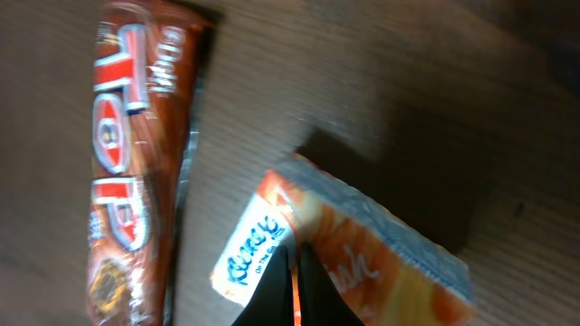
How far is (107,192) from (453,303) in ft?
0.44

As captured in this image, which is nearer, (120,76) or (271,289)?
(271,289)

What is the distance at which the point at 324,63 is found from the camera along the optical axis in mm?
108

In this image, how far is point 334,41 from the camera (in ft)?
0.35

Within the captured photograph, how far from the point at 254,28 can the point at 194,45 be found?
2.4 centimetres

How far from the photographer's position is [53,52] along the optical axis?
149 millimetres

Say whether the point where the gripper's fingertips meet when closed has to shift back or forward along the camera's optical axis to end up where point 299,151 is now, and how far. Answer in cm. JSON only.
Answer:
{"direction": "forward", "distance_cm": 2.1}

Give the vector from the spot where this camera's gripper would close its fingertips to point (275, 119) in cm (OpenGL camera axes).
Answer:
(-0.5, 5.2, -2.2)

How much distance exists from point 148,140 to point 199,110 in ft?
0.08

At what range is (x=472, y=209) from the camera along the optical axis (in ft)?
0.33

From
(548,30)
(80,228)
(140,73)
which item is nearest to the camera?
(548,30)

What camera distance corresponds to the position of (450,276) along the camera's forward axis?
0.08m

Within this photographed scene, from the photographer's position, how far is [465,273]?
8.7 centimetres

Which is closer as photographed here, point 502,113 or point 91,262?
point 502,113

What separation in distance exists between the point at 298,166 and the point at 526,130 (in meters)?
0.07

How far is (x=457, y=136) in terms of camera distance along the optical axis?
0.10 metres

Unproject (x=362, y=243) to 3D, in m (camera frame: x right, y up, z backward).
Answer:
(0.022, -0.023, -0.084)

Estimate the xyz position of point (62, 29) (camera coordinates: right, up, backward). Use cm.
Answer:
(-11.2, 6.6, -14.5)

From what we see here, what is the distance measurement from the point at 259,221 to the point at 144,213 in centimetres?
5.9

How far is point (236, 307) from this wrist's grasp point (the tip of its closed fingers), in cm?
5.8

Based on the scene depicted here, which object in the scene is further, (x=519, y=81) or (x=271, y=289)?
(x=519, y=81)

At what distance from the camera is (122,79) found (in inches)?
4.42

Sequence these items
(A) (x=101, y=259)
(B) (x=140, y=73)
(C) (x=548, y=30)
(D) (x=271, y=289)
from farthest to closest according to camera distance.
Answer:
(A) (x=101, y=259), (B) (x=140, y=73), (C) (x=548, y=30), (D) (x=271, y=289)

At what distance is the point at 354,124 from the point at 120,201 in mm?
101

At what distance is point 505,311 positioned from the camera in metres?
0.10

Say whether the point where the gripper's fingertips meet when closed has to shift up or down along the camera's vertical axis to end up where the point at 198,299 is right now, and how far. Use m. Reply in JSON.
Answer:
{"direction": "down", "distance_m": 0.032}

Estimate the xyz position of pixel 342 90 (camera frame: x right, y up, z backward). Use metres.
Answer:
(0.020, 0.026, -0.107)
